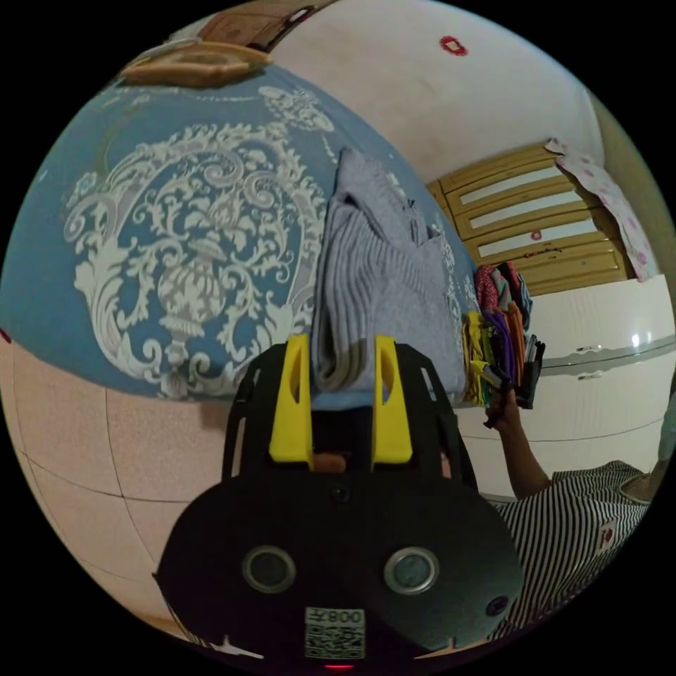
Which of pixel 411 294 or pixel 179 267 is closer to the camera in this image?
pixel 179 267

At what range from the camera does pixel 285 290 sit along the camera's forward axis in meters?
0.267

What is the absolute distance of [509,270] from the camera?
112.8cm

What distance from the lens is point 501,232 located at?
156.0cm

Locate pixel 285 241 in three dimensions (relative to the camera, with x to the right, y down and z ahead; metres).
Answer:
(-0.086, -0.157, 0.274)

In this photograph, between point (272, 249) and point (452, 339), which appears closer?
point (272, 249)

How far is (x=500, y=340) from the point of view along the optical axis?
715 millimetres

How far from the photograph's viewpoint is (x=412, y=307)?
1.443 feet

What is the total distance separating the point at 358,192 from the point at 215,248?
324 mm

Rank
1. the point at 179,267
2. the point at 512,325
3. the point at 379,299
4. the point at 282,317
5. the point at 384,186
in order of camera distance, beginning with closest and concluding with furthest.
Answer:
the point at 179,267, the point at 282,317, the point at 379,299, the point at 384,186, the point at 512,325

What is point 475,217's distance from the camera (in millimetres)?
1796

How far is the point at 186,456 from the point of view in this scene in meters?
0.563

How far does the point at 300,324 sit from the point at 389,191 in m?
0.586

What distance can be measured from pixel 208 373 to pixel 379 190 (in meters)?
0.580

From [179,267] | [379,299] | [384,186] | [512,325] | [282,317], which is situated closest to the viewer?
[179,267]

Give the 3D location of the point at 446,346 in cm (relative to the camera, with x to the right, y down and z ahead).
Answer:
(30.2, 0.5, 51.9)

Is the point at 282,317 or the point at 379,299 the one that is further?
the point at 379,299

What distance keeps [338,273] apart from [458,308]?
0.776 metres

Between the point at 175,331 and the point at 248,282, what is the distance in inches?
4.29

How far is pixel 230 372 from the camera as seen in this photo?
202 millimetres

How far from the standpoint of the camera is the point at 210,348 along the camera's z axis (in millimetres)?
188

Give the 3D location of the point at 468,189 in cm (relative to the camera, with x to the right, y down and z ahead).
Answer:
(170.0, -206.7, 181.2)

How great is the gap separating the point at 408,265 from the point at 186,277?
47.0 centimetres
